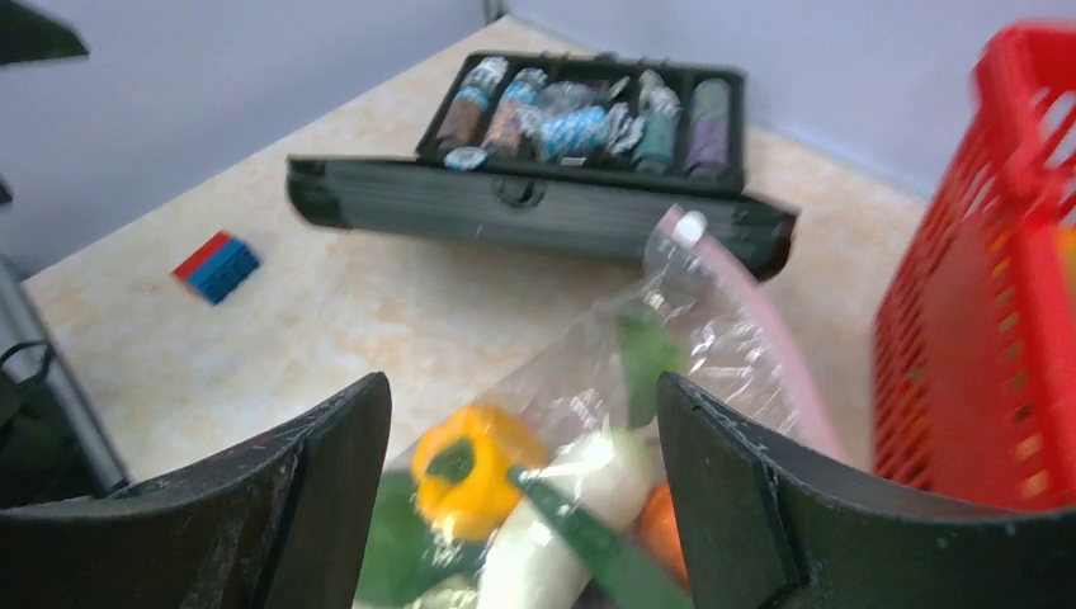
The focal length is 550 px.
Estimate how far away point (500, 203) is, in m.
0.341
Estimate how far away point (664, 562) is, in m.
0.282
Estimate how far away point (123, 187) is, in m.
0.638
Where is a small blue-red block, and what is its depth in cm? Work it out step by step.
Position in the image: (222, 263)
Endpoints: (193, 291), (241, 243)
Apparent size = sqrt((241 - 193)^2 + (291 - 243)^2) = 68 px
True size ≈ 6.3 cm
Distance = focal length * true size / apparent size = 550 * 6.3 / 68 = 51.0 cm
